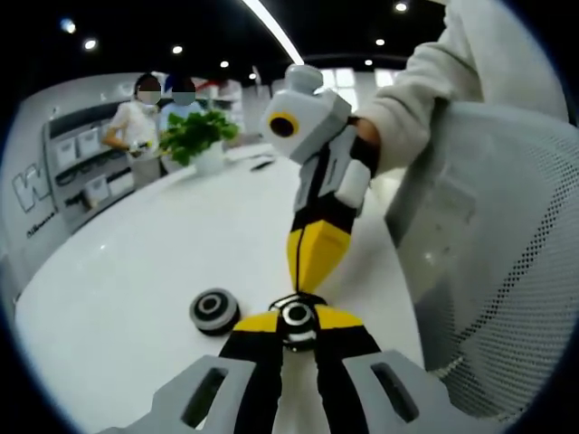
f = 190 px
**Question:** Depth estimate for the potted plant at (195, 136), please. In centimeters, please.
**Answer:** Approximately 63.8 centimeters

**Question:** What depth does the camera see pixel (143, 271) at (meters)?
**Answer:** Approximately 0.206 meters

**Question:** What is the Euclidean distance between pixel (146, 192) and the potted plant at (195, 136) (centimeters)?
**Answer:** Approximately 42.3 centimeters

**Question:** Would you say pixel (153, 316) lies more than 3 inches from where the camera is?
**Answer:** Yep

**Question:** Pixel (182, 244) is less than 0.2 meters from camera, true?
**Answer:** Nope

